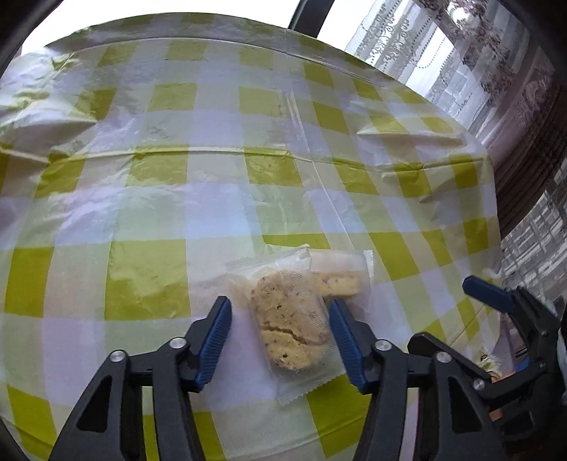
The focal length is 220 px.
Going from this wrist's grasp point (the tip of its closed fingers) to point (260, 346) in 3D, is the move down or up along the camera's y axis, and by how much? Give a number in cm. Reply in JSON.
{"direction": "down", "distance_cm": 2.5}

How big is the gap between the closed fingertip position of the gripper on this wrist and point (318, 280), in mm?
27

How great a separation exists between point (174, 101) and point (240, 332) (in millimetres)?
252

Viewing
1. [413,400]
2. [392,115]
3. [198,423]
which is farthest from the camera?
[392,115]

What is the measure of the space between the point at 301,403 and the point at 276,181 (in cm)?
18.4

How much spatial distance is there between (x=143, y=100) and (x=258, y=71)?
0.556 feet

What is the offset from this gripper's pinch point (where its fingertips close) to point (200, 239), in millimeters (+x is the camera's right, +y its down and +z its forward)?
(-55, -39, 17)

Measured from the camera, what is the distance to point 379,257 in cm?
19.5

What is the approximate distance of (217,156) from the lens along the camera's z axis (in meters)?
0.193

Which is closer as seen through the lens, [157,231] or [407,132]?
[157,231]

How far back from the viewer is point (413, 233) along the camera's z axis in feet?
0.789

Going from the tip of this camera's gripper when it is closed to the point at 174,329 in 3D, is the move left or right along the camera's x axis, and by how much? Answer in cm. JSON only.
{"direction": "left", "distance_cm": 6.0}

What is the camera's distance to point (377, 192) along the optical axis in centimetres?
25.7

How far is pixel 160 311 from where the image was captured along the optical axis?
0.364ft

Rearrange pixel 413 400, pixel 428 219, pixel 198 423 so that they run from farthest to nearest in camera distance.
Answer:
pixel 428 219, pixel 413 400, pixel 198 423

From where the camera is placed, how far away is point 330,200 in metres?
0.216

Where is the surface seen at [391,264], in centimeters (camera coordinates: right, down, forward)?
(11.0, 1.9, 19.6)

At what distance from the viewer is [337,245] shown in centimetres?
18.5

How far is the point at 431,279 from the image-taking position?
207 mm

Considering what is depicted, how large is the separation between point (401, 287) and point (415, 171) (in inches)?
8.09

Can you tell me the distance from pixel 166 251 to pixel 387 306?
17.7cm

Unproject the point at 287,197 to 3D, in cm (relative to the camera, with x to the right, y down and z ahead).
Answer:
(0.7, -4.4, 19.7)

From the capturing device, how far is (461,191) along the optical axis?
0.260 metres

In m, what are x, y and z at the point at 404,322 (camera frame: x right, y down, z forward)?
(0.109, 0.068, 0.161)

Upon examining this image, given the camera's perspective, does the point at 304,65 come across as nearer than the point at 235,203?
No

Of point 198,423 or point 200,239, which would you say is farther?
point 200,239

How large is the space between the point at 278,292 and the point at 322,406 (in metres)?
0.079
